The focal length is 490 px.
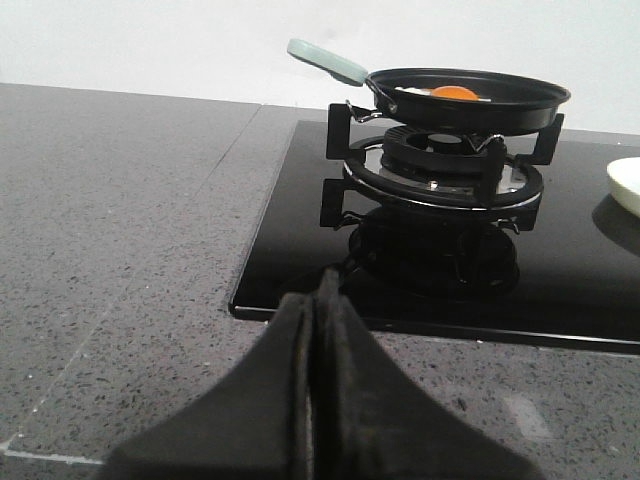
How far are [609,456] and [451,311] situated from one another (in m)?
0.09

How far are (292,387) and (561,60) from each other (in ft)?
2.38

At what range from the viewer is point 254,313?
0.25 m

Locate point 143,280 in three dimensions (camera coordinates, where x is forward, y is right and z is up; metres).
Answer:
(0.273, -0.099, -0.035)

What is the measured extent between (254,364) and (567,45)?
72.2cm

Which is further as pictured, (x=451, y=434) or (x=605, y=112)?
(x=605, y=112)

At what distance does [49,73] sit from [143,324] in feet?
2.00

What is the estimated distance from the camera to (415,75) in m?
0.49

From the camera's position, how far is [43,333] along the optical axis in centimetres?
22.8

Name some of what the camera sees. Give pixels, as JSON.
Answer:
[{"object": "black frying pan", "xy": [470, 100]}]

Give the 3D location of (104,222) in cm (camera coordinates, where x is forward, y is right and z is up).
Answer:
(33.4, -14.7, -0.3)

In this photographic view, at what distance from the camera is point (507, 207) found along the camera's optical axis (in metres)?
0.39

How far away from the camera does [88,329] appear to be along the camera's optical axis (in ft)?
0.77

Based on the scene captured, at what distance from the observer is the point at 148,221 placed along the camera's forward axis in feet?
1.12

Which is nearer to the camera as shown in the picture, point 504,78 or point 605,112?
point 504,78

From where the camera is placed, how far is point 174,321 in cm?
24.2

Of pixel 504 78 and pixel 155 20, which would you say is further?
pixel 155 20

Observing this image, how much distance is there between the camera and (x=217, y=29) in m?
0.67
